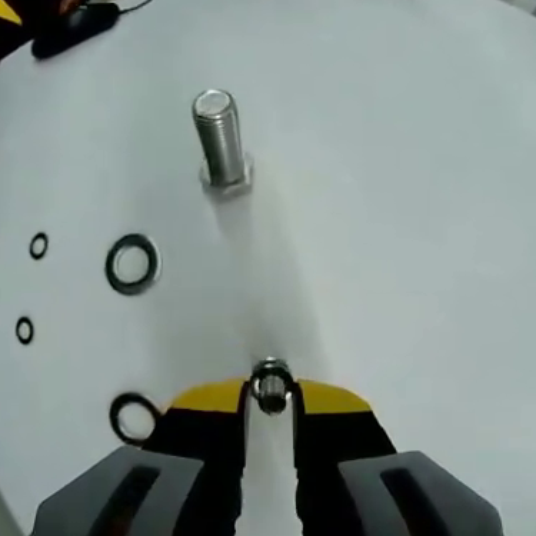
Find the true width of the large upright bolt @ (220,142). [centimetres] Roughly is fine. 2 centimetres.
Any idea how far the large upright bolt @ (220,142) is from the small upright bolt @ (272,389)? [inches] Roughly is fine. 4 inches.
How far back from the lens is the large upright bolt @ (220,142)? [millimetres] 127 millimetres.
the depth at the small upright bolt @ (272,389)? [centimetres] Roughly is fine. 11 centimetres.
